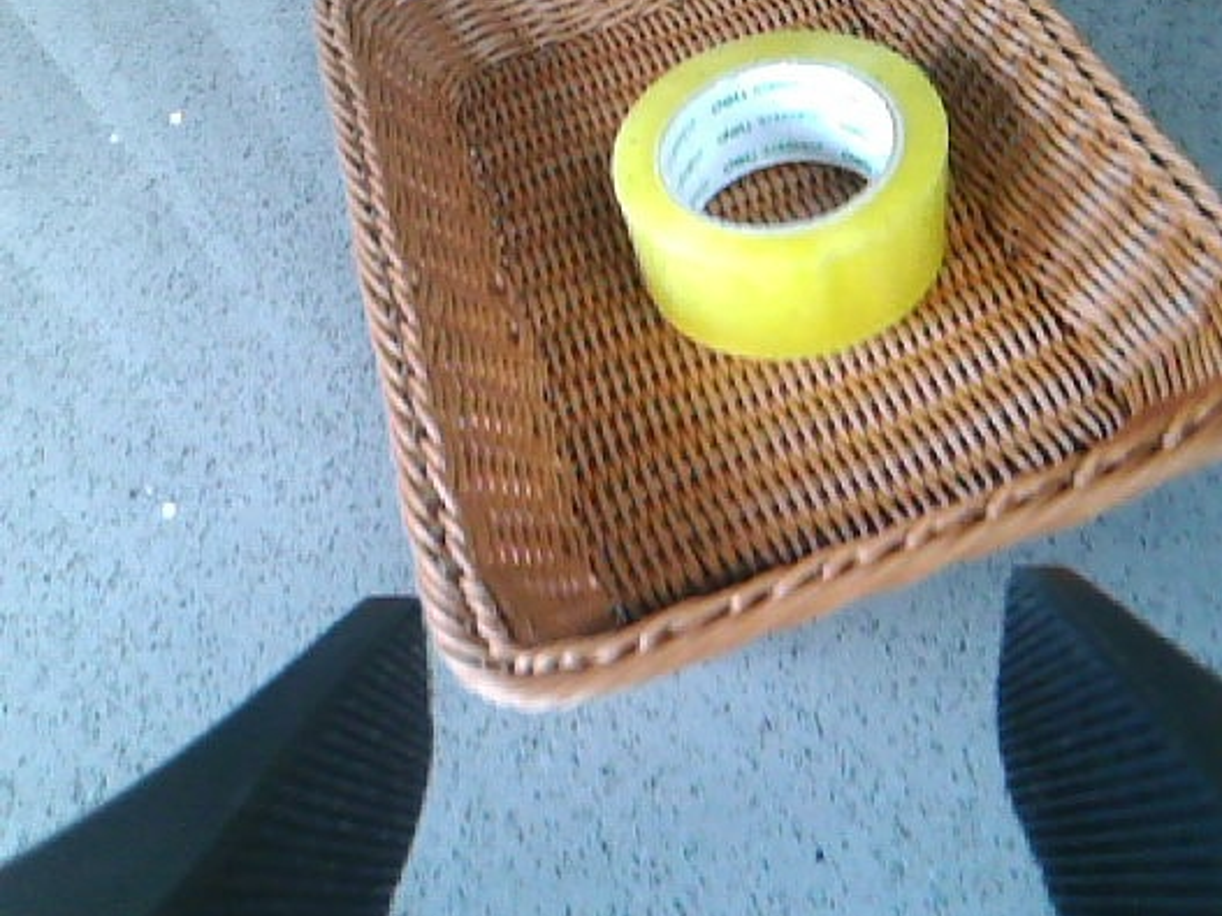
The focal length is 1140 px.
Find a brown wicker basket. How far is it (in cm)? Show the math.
Location: (631, 502)
Edges: (378, 355), (1119, 86)
Apparent size = √((1119 - 378)² + (355 - 86)²) = 788 px
True size ≈ 23.5 cm
Depth = focal length · true size / apparent size = 1140 · 23.5 / 788 = 34.0 cm
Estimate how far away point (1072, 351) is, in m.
0.358
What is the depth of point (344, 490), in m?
0.387
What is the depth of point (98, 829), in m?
0.072
